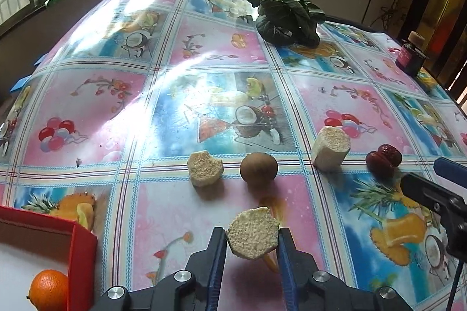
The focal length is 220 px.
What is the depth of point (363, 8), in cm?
92.1
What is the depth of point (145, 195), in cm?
15.0
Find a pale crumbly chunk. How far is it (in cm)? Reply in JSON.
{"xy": [251, 235], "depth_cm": 11.7}
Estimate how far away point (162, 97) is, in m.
0.21
